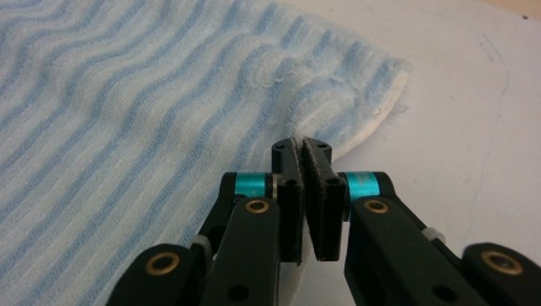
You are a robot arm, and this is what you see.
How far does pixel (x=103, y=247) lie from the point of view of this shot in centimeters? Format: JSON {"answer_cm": 11.0}
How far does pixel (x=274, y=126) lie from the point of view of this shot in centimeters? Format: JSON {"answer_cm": 12.2}
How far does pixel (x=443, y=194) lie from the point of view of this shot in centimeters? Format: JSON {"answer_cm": 11.7}
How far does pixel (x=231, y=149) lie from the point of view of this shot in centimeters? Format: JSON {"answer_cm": 12.8}
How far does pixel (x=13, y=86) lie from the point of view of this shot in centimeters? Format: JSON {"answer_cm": 14.6}
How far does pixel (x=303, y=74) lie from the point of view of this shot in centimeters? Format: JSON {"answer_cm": 14.2}
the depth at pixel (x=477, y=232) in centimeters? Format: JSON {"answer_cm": 11.0}
